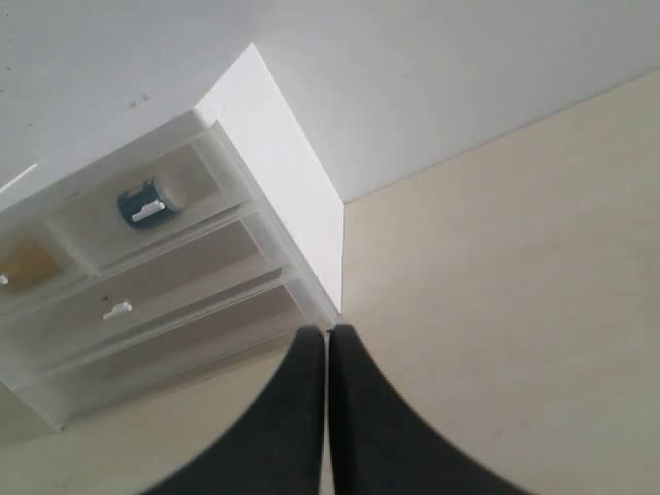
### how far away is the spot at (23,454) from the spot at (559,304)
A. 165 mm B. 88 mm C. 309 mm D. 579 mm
D. 579 mm

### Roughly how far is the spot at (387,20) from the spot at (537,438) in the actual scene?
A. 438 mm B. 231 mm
A. 438 mm

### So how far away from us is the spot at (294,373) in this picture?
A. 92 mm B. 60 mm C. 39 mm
A. 92 mm

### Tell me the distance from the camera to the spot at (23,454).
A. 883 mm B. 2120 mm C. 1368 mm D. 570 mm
D. 570 mm

